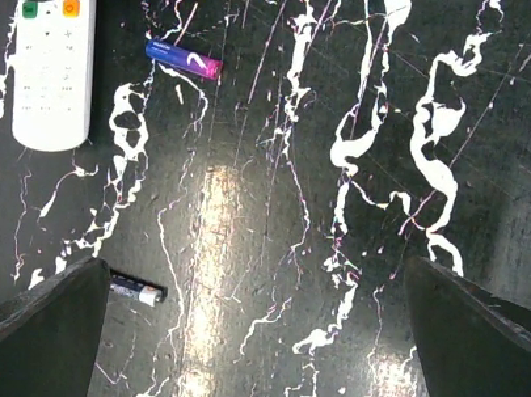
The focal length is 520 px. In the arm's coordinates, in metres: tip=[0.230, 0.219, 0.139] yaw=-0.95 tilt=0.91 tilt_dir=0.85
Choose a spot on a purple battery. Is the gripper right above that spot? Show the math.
Purple battery: pixel (157, 50)
Where the gripper would land: (331, 245)
Error right in the picture ~ -0.091 m
Error up in the picture ~ 0.107 m
Picture right, in the arm's axes = (cos(yaw), sin(yaw)) = (cos(-0.95), sin(-0.95)) = (0.582, -0.813)
Picture up, in the arm's axes = (-sin(yaw), cos(yaw)) = (0.813, 0.582)
Move = error right * picture right + error up * picture up = -0.091 * (0.582, -0.813) + 0.107 * (0.813, 0.582) = (0.034, 0.136) m
Target = tip + move = (0.230, 0.219) + (0.034, 0.136) = (0.264, 0.355) m
Distance to move = sqrt(0.034**2 + 0.136**2) = 0.140 m
Lined up (within 0.02 m)? 0.140 >= 0.02, so no
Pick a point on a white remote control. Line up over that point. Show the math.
White remote control: pixel (55, 30)
Where the gripper would land: (331, 245)
Error right in the picture ~ -0.145 m
Error up in the picture ~ 0.119 m
Picture right, in the arm's axes = (cos(yaw), sin(yaw)) = (cos(-0.95), sin(-0.95)) = (0.582, -0.813)
Picture up, in the arm's axes = (-sin(yaw), cos(yaw)) = (0.813, 0.582)
Move = error right * picture right + error up * picture up = -0.145 * (0.582, -0.813) + 0.119 * (0.813, 0.582) = (0.012, 0.187) m
Target = tip + move = (0.230, 0.219) + (0.012, 0.187) = (0.242, 0.406) m
Distance to move = sqrt(0.012**2 + 0.187**2) = 0.187 m
Lined up before moving (within 0.02 m)? 0.187 >= 0.02, so no
